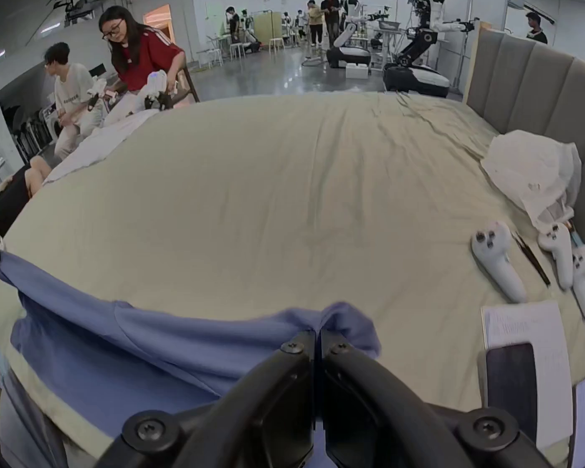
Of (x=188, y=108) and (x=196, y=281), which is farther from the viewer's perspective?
(x=188, y=108)

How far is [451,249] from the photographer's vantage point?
30.2 cm

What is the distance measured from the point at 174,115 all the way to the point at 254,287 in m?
0.927

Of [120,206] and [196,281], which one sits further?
[120,206]

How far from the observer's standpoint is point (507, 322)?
0.684ft

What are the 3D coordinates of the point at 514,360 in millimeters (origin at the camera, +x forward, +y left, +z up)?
(170, -258, -157)

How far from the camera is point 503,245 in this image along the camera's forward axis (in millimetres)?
242

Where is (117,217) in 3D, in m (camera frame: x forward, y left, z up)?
(0.443, 0.393, 0.034)

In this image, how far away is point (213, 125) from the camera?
0.696 metres

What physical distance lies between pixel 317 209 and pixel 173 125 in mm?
727

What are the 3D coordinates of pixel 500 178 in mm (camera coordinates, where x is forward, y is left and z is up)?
(348, -422, 115)

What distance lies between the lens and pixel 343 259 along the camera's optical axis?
1.043 ft

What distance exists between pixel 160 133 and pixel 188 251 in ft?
2.104

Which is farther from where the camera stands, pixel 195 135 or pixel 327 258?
pixel 195 135

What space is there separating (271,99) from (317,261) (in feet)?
2.454

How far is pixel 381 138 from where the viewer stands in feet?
1.724

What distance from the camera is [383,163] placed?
1.487 feet

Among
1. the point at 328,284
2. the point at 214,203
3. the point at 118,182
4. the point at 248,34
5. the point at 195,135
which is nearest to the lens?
the point at 328,284

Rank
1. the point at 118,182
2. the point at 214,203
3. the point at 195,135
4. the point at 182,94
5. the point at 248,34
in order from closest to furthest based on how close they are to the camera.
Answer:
the point at 214,203, the point at 118,182, the point at 195,135, the point at 182,94, the point at 248,34

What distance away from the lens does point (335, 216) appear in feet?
1.217

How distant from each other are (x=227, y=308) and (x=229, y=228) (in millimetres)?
139

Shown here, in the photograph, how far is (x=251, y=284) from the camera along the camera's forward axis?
309 millimetres

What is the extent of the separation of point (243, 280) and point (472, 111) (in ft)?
3.136
